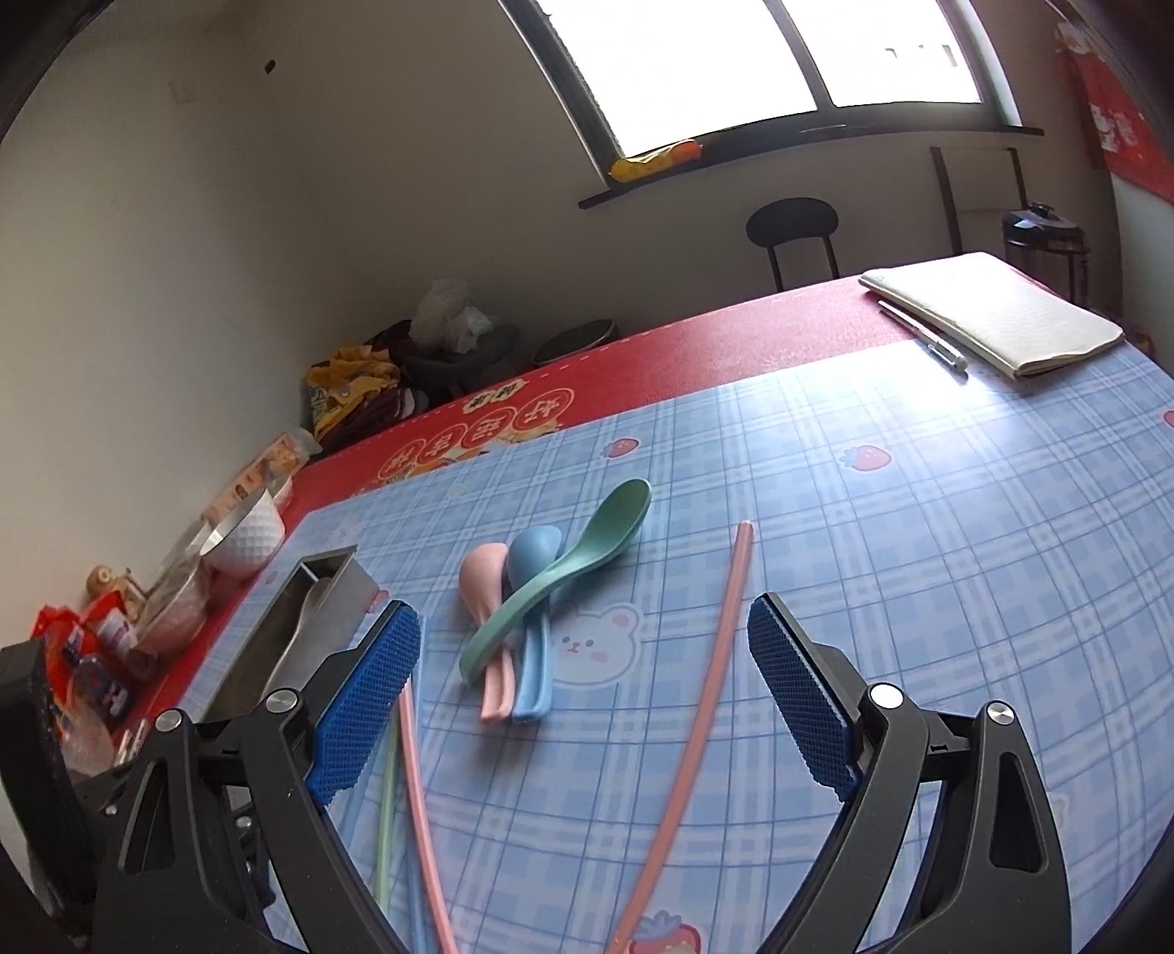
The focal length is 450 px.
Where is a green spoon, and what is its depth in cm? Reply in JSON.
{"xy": [609, 531], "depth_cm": 24.8}
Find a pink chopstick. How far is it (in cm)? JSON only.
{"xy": [719, 660], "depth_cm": 17.0}
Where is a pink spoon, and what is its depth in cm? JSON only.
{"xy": [483, 568], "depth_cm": 26.3}
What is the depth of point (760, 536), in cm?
21.4
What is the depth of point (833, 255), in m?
0.893
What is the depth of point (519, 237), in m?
1.122
